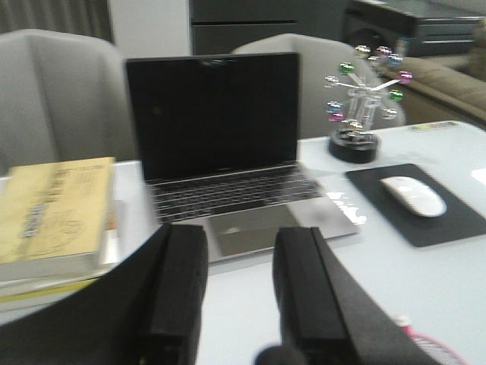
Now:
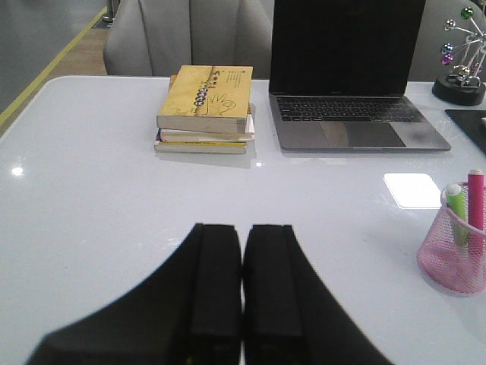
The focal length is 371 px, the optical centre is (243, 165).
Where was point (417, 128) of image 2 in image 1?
[318, 207]
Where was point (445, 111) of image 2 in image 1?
[345, 174]
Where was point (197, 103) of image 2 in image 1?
[26, 235]
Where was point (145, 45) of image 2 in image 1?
out of view
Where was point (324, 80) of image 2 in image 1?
[208, 158]
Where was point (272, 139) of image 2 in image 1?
hidden
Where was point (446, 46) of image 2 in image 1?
[333, 104]
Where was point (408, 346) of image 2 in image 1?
out of view
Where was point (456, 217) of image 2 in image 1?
out of view
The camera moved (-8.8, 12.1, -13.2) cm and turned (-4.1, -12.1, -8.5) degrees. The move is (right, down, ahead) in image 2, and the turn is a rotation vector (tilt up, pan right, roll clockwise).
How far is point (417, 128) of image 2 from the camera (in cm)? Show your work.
Same point in image 1: (318, 207)
Lens distortion: small
With the camera's turn undone = (318, 207) rotated by (4.1, 12.1, 8.5) degrees = (398, 199)
Parallax in y = 199 - 128 = 71 px
Pixels from centre = 199 - 165 = 34 px
Depth = (focal length * move down - pixels from centre * move ahead) / parallax = (371 * 12.1 - 34 * (-13.2)) / 71 = (4489.1 - (-448.8)) / 71 = 4937.9 / 71 = 69.5 cm
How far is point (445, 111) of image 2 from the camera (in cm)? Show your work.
Same point in image 1: (345, 174)
Lens distortion: small
With the camera's turn undone = (345, 174) rotated by (4.1, 12.1, 8.5) degrees = (435, 169)
Parallax in y = 169 - 111 = 58 px
Pixels from centre = 169 - 165 = 4 px
Depth = (focal length * move down - pixels from centre * move ahead) / parallax = (371 * 12.1 - 4 * (-13.2)) / 58 = (4489.1 - (-52.8)) / 58 = 4541.9 / 58 = 78.3 cm
